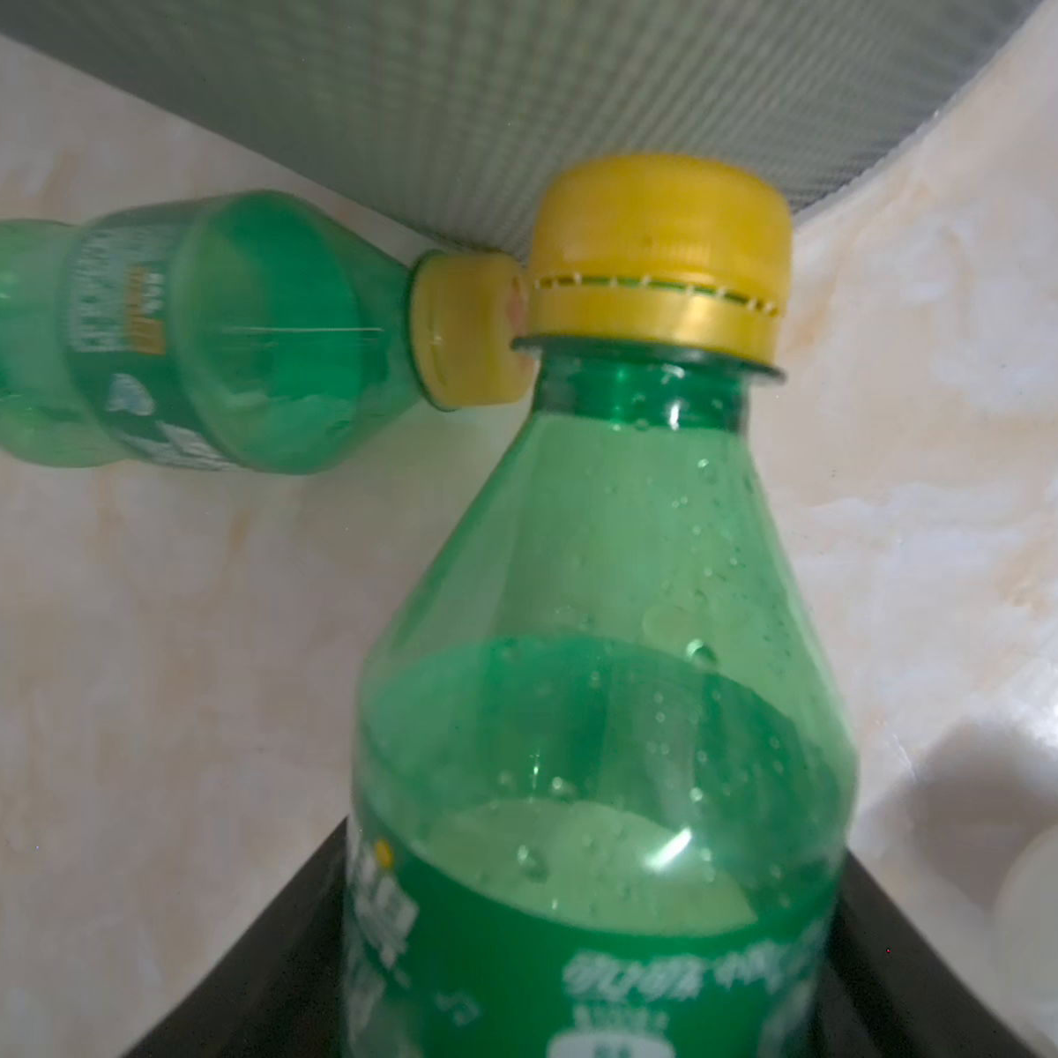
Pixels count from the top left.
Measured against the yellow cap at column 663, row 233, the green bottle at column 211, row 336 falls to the left in the image.
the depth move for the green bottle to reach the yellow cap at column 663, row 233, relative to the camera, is closer
